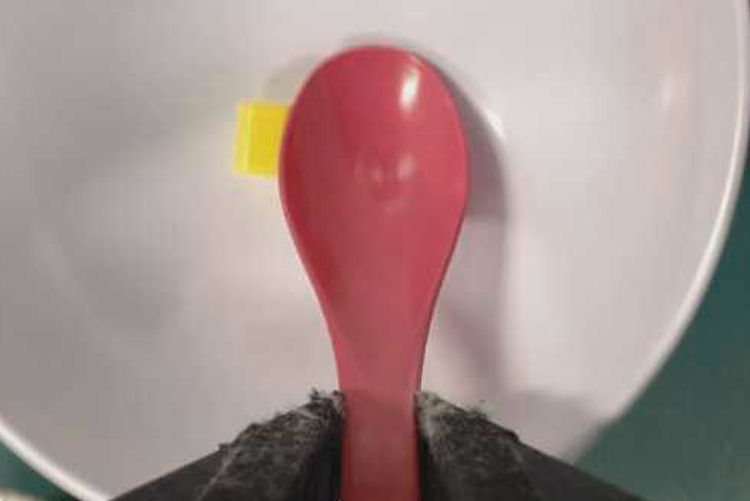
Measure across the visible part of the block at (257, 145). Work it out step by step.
Actual size ~ 1.7 cm
Opposite edges: (252, 175), (265, 100)
Size in the image = sqrt((265 - 252)**2 + (175 - 100)**2) = 76 px
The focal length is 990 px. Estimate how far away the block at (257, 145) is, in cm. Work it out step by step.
Depth = focal length * actual size / size in the image = 990 * 1.7 / 76 = 22.1 cm
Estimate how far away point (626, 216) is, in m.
0.19
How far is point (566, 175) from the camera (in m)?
0.21
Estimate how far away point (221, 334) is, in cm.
23.0
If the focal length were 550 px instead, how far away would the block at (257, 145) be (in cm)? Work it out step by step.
Depth = focal length * actual size / size in the image = 550 * 1.7 / 76 = 12.3 cm
